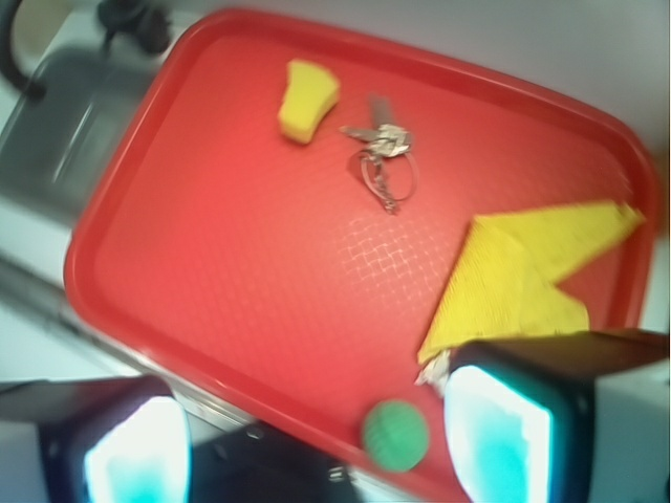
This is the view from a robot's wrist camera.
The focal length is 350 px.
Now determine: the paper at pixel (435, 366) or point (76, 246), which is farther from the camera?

point (76, 246)

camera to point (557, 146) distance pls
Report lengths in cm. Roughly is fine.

25 centimetres

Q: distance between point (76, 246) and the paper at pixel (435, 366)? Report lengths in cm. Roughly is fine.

28 centimetres

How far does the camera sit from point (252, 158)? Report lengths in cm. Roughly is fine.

27 centimetres

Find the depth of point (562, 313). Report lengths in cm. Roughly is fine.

22 centimetres

